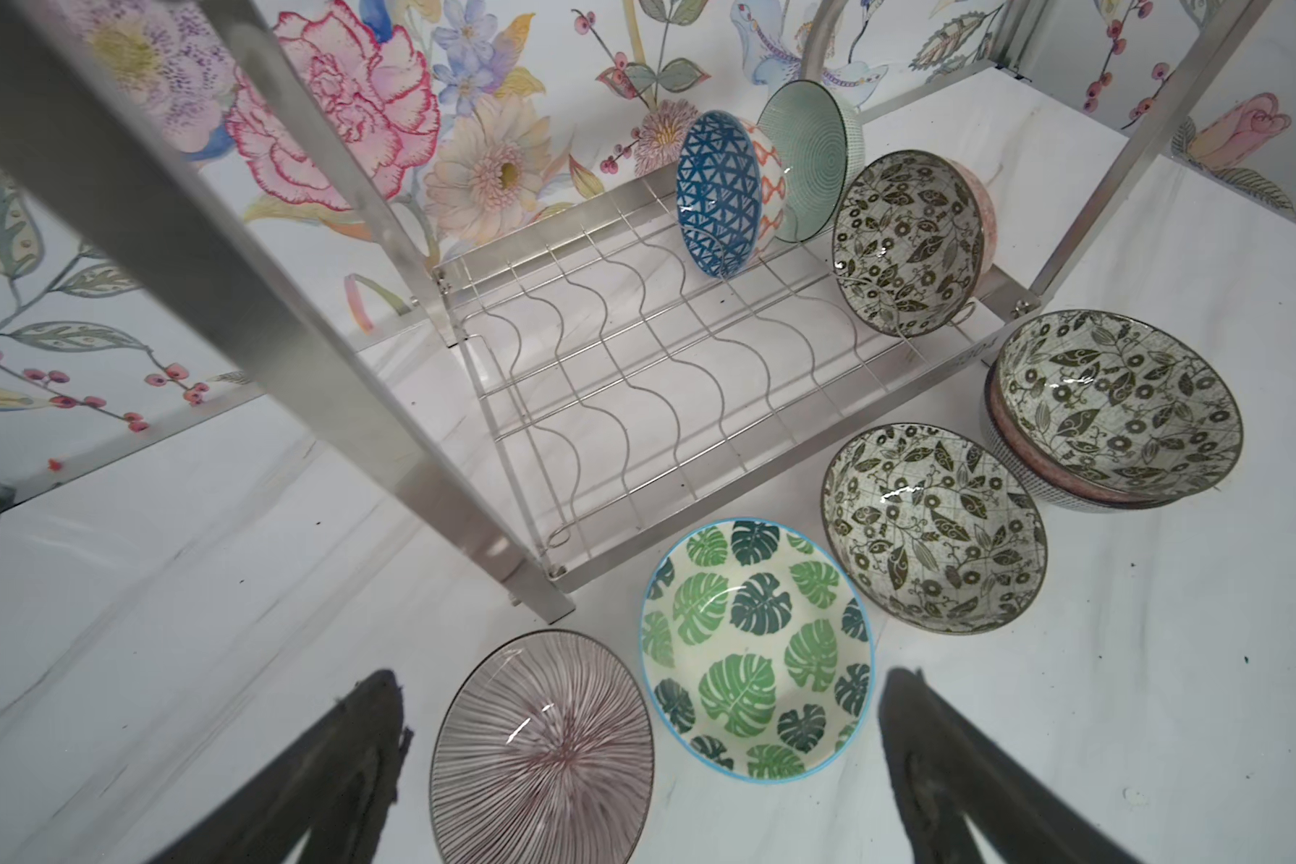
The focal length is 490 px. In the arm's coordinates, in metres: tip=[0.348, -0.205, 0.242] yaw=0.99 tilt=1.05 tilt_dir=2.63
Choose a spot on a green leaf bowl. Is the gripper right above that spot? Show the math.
Green leaf bowl: at (757, 653)
Where the gripper would land: (680, 738)
Offset right in the picture ≈ 0.048 m
Offset up in the picture ≈ 0.041 m
Picture right, in the arm's axes = (cos(yaw), sin(yaw)) = (cos(0.99), sin(0.99)) = (0.549, 0.836)
Picture up, in the arm's axes = (-sin(yaw), cos(yaw)) = (-0.836, 0.549)
Move = offset right × picture right + offset up × picture up = 0.048 × (0.549, 0.836) + 0.041 × (-0.836, 0.549) = (-0.008, 0.063) m
Goal = tip + move = (0.348, -0.205) + (-0.008, 0.063) = (0.340, -0.142) m
Distance to move = √((-0.008)² + 0.063²) = 0.064 m
Lined up (within 0.02 m)? 0.064 ≥ 0.02, so no
